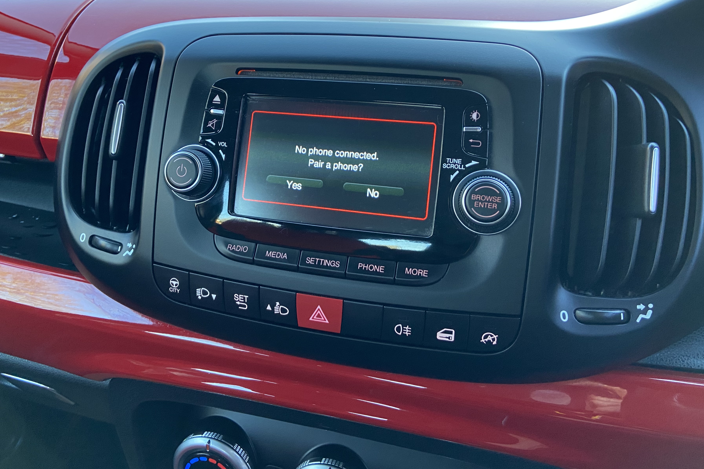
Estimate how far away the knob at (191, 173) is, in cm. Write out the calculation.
Edge pixels: (191, 144), (191, 201)
Physical span ≈ 3.1 cm
Apparent span = 201 - 144 = 57 px
Focal length ≈ 590 px
Distance from the camera = focal length · physical span / apparent span = 590 · 3.1 / 57 = 32.1 cm
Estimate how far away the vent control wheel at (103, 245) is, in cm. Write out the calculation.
Edge pixels: (89, 239), (121, 249)
Physical span ≈ 2.0 cm
Apparent span = √((121 - 89)² + (249 - 239)²) = 34 px
Distance from the camera = focal length · physical span / apparent span = 590 · 2.0 / 34 = 34.7 cm
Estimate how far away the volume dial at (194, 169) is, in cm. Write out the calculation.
Edge pixels: (191, 145), (191, 201)
Physical span ≈ 3.1 cm
Apparent span = 201 - 145 = 56 px
Distance from the camera = focal length · physical span / apparent span = 590 · 3.1 / 56 = 32.7 cm
